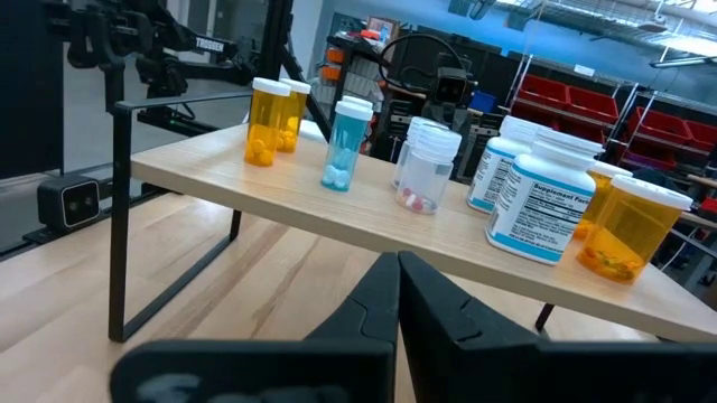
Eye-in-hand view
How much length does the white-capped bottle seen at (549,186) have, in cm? 8.2
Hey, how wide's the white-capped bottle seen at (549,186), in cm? 5.2
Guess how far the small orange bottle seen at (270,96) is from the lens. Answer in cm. 25.5
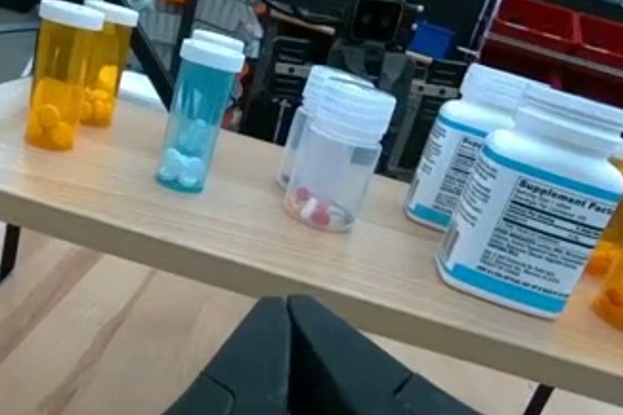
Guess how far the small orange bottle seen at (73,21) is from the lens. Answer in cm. 25.2
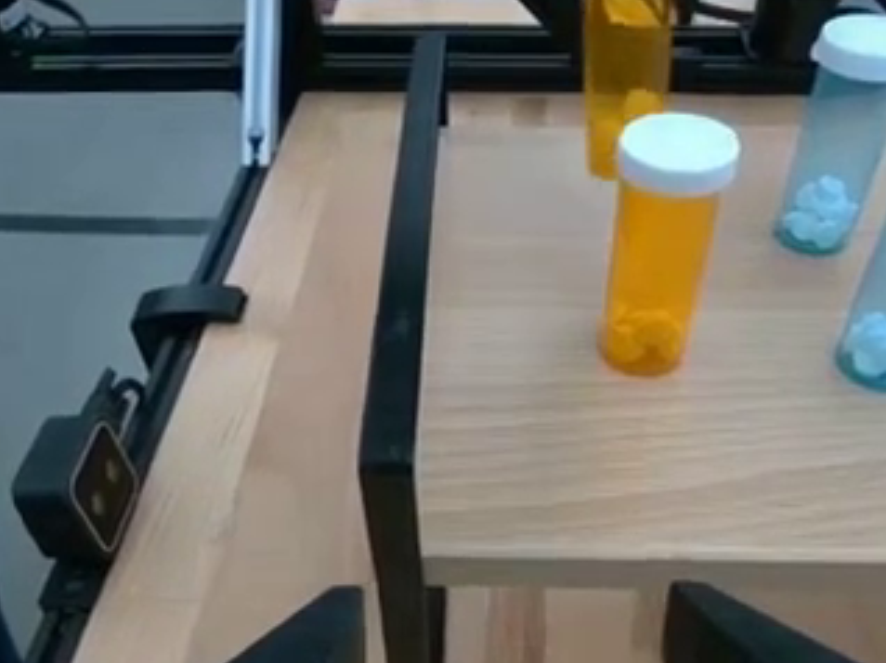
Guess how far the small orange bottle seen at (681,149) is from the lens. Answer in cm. 19.8
